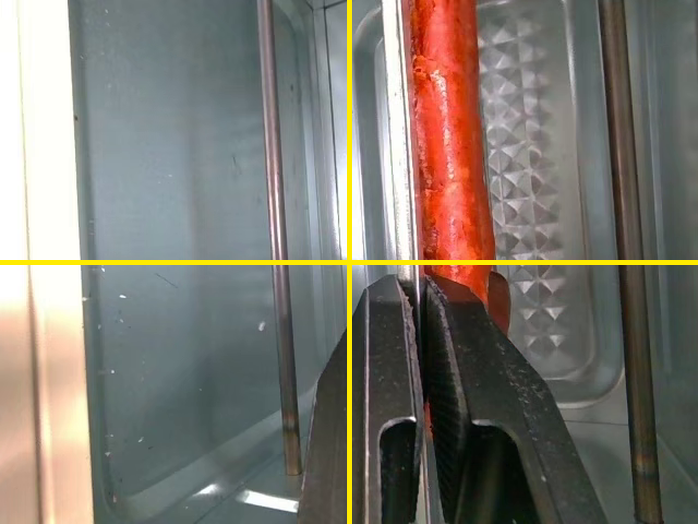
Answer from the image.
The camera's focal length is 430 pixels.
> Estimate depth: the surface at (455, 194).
about 97mm
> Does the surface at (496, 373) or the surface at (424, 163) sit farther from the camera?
the surface at (424, 163)
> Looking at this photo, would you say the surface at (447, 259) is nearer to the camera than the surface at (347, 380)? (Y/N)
N
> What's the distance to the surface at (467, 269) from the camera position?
about 96mm
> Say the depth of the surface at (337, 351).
about 70mm
